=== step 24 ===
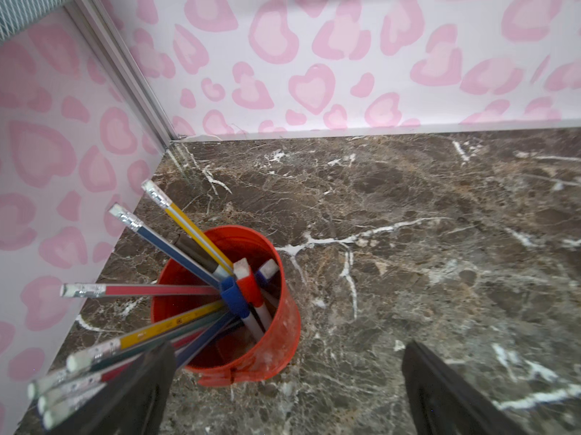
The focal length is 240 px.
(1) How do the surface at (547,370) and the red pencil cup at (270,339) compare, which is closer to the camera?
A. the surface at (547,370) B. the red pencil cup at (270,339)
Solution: B.
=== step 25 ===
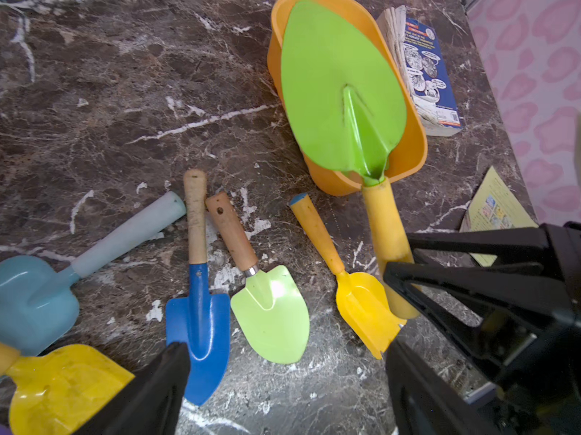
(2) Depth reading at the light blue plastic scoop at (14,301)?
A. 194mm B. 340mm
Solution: A.
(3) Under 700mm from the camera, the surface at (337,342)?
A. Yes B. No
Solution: A.
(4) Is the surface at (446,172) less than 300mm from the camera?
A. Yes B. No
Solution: B.
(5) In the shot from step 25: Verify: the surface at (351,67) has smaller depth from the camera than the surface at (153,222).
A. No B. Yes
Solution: B.
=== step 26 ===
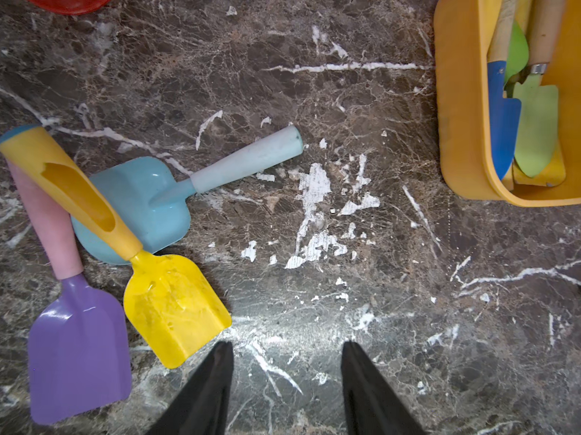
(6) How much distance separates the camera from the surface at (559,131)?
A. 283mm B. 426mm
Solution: A.
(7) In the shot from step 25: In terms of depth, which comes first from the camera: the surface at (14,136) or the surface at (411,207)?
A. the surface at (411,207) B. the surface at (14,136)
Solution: B.
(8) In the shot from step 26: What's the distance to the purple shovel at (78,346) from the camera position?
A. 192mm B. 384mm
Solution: A.
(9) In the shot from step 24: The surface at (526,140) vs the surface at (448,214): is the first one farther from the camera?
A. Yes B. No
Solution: A.
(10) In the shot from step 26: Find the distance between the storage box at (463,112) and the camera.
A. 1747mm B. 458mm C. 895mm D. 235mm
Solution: D.
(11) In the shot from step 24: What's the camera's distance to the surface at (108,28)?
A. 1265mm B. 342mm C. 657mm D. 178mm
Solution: B.
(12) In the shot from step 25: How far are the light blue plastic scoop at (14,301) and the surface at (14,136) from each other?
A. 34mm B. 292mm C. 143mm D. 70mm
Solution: C.
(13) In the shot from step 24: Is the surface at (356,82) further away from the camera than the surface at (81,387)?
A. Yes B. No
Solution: A.
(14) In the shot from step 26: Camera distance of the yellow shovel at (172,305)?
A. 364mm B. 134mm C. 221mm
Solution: C.
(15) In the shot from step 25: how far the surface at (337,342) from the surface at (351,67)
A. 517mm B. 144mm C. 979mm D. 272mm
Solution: D.
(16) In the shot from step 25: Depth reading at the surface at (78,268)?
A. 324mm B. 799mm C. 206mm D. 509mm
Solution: C.
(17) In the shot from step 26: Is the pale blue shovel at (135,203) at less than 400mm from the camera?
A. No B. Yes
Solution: B.
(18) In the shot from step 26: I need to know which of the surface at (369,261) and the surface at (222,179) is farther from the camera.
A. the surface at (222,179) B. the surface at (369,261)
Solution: B.
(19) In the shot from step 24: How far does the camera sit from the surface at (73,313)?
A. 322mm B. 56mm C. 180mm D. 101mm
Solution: A.
